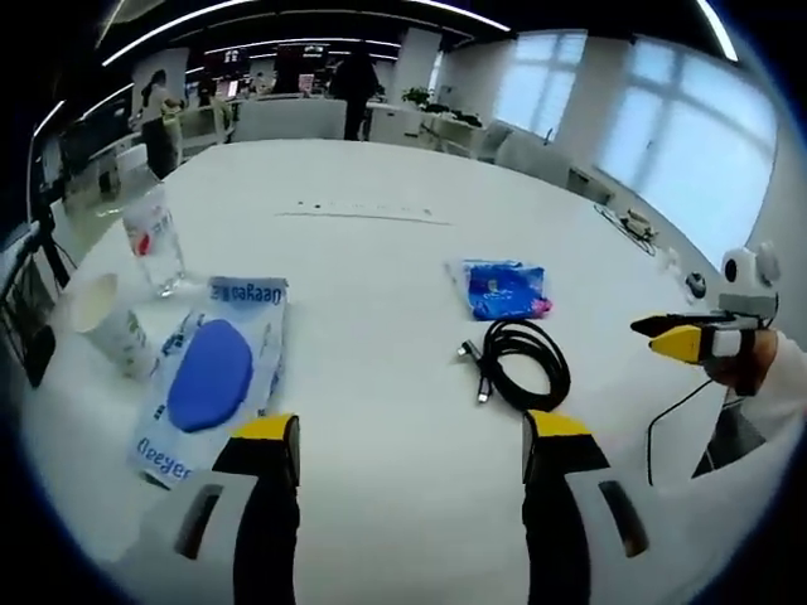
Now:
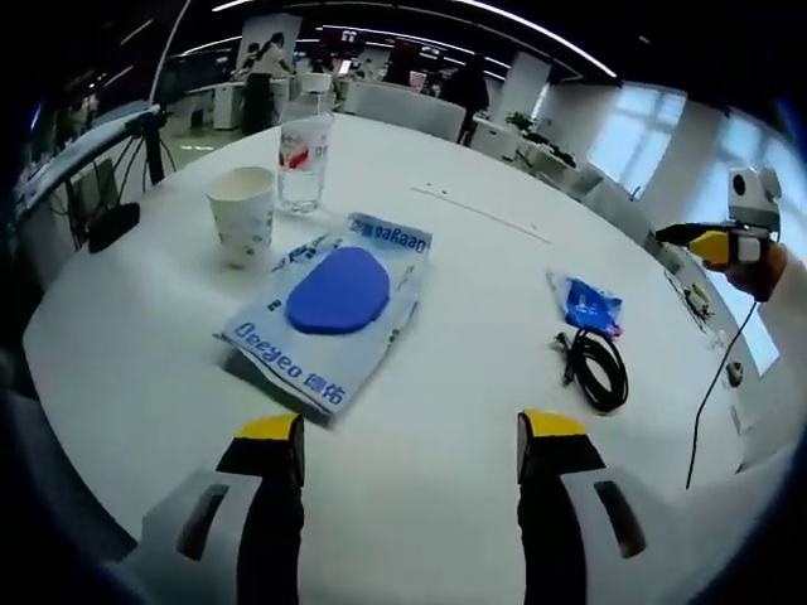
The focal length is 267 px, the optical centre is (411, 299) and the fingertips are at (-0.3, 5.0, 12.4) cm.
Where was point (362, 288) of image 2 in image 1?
[226, 366]
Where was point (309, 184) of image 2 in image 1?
[166, 261]
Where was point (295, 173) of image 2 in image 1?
[148, 257]
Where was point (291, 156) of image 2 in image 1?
[138, 244]
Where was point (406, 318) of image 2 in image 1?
[268, 392]
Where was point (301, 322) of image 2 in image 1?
[183, 422]
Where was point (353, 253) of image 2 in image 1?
[214, 328]
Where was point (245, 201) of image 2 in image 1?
[98, 326]
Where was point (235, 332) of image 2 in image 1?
[137, 450]
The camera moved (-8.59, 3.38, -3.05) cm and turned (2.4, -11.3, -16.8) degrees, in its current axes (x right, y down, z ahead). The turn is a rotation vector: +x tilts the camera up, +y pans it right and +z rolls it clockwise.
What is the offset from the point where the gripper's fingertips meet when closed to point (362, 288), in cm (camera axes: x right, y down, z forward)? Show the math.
Same point in image 1: (226, 366)
Lens distortion: too large to triangulate
Depth by eye: about 23.5 cm
Right of the camera = (x - centre x) * depth / focal length = (362 - 411) * 23.5 / 267 = -4.3 cm
Down from the camera = (y - centre y) * depth / focal length = (288 - 299) * 23.5 / 267 = -1.0 cm
From the fingertips = (right, down, depth) - fingertips = (-4.3, -1.0, 23.5) - (-0.3, 5.0, 12.4) = (-4.0, -6.0, 11.1) cm
Would the fingertips close on that exact spot? no
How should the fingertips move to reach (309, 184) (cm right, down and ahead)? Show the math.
Same point in image 1: (166, 261)
Lens distortion: too large to triangulate
Depth by eye: about 27.4 cm
Right of the camera: about -11.8 cm
Down from the camera: about -13.4 cm
From the fingertips = (right, down, depth) - fingertips = (-11.8, -13.4, 27.4) - (-0.3, 5.0, 12.4) = (-11.5, -18.4, 15.0) cm
Would the fingertips close on that exact spot? no
